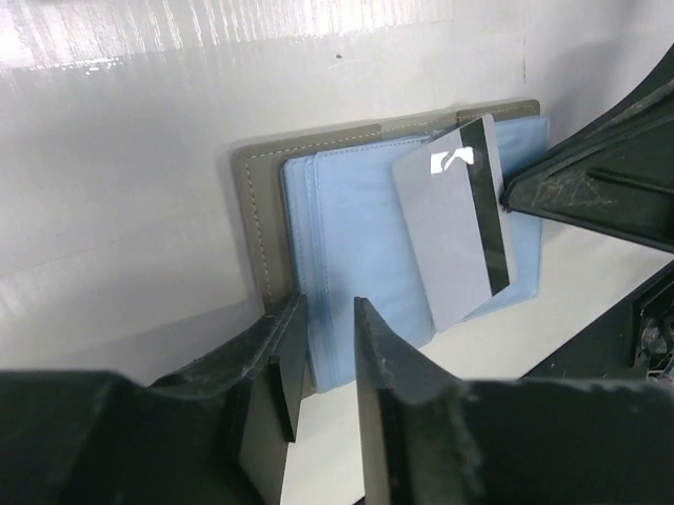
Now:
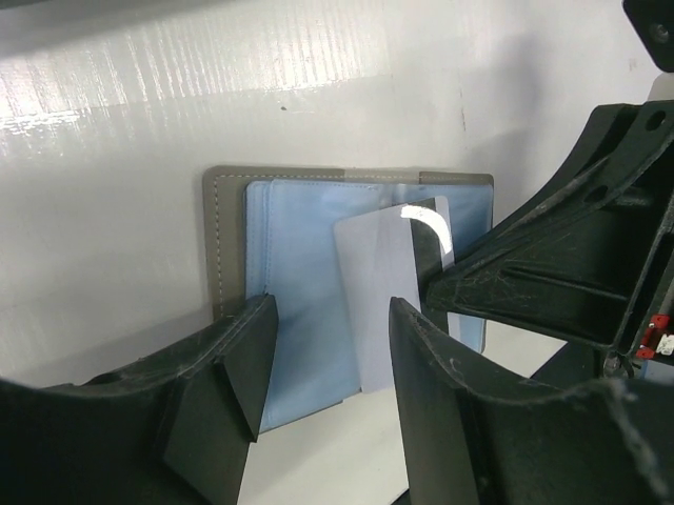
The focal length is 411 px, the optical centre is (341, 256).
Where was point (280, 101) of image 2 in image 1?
[336, 48]
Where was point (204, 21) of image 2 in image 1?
out of view
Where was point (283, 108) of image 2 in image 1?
[339, 57]
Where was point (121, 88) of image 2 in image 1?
[176, 33]
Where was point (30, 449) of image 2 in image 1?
on the gripper
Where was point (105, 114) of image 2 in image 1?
[160, 60]
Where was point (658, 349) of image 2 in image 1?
moved
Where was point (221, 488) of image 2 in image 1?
on the gripper
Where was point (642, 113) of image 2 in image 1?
moved
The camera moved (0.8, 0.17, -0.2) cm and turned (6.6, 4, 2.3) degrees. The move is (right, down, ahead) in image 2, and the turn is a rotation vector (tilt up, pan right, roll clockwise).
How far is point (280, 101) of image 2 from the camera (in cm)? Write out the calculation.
Same point in image 1: (336, 48)
Lens distortion: small
Without the rotation = (336, 48) rotated by (-6.6, -4, -2.3) degrees = (301, 105)
Shift in x = 301 - 280 = 21 px
Pixels from centre = 301 - 341 = -40 px
Depth = (focal length * move right - pixels from centre * move ahead) / shift = (411 * 0.8 - (-40) * (-0.2)) / 21 = (328.8 - 8) / 21 = 320.8 / 21 = 15.3 cm
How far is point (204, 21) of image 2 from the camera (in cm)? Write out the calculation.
Same point in image 1: out of view, so can't triangulate
Depth ~ 13.5 cm
